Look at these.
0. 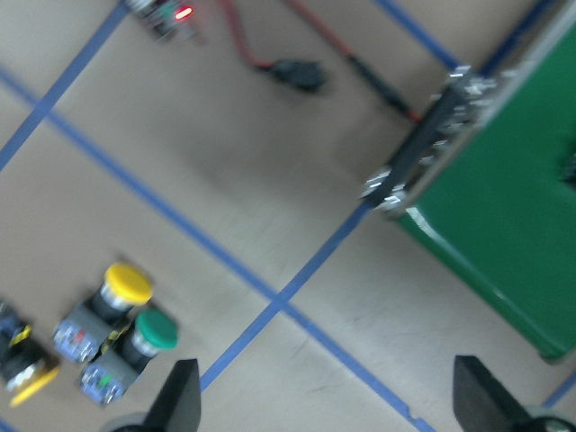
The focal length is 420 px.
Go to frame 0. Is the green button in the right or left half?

left

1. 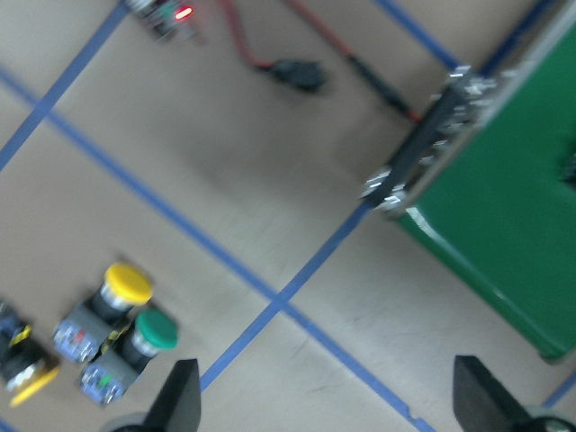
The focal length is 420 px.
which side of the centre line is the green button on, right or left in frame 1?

left

